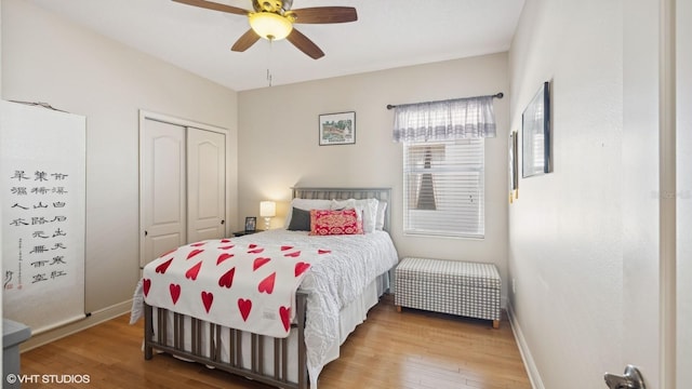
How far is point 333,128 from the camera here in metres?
3.94

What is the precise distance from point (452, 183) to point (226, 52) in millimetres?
2972

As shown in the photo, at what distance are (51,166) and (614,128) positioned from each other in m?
3.68

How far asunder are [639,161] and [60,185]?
361 centimetres

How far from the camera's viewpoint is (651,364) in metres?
0.50

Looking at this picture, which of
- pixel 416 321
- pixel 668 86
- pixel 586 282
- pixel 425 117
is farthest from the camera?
pixel 425 117

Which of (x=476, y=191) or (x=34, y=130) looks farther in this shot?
(x=476, y=191)

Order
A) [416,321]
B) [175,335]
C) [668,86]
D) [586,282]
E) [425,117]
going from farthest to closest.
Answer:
[425,117] → [416,321] → [175,335] → [586,282] → [668,86]

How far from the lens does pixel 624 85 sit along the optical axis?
2.02 feet

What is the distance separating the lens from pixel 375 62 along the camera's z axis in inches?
138

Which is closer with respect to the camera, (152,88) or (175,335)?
(175,335)

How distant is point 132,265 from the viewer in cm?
321

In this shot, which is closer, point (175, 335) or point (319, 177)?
point (175, 335)

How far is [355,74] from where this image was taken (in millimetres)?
3822

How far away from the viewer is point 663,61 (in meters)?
0.48

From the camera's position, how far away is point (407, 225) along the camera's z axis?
3609mm

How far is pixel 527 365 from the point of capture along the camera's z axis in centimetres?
211

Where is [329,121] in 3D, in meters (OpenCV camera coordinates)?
(-0.23, -0.99, 3.96)

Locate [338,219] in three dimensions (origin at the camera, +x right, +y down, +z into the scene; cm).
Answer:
(-8, 28, 323)

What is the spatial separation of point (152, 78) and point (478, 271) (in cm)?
414

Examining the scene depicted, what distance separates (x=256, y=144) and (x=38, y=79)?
237 cm

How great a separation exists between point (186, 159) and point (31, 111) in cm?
156

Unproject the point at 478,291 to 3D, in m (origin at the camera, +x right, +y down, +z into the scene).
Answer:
(1.26, 0.92, 2.79)
